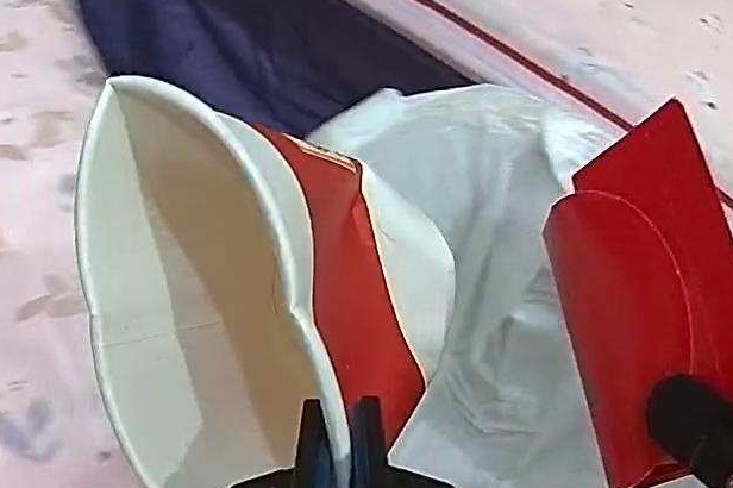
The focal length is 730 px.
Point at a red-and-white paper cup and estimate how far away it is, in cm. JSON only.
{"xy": [230, 248], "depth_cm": 14.1}
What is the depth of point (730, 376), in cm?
15.6
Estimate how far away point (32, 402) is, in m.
0.22
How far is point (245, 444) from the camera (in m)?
0.15
